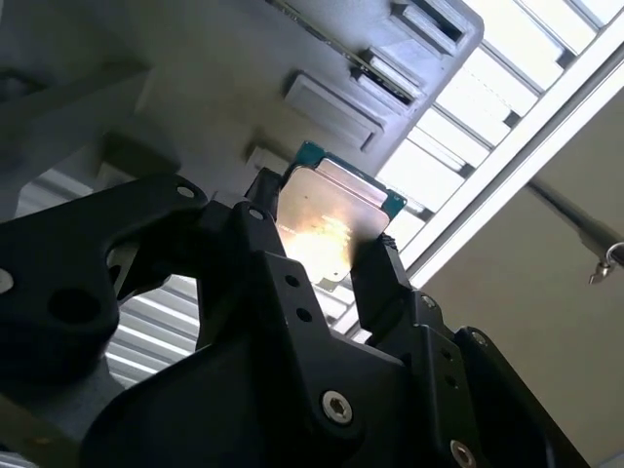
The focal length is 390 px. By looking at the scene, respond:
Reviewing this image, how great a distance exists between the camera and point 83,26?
0.201m

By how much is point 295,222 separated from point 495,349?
0.252 feet

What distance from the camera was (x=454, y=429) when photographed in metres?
0.071

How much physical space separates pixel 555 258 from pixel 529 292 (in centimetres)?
15.8

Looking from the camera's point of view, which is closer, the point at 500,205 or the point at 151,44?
the point at 151,44

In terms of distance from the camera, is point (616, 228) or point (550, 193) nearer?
point (550, 193)

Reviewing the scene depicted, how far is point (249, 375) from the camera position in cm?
7.0

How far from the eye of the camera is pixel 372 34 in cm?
20.4

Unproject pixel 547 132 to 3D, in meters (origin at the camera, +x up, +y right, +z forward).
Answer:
(0.064, 0.148, 0.240)

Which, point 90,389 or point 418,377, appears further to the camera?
point 418,377

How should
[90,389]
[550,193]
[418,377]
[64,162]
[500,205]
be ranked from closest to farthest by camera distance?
[90,389] < [418,377] < [64,162] < [500,205] < [550,193]

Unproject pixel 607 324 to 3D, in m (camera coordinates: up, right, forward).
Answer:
(-0.351, 1.147, 1.475)

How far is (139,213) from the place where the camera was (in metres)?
0.089

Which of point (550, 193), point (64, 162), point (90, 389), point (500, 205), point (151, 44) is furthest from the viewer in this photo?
point (550, 193)

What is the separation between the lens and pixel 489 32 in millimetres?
210

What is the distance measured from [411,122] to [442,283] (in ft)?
4.016

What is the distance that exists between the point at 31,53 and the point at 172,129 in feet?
0.264

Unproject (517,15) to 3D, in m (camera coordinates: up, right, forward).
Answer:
(0.118, 0.111, 0.206)

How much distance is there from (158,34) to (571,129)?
9.82 inches

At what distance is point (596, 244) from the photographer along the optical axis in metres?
0.406

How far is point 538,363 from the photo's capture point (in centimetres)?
160.2

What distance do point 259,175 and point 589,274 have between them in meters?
1.568

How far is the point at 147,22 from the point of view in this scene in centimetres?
20.0
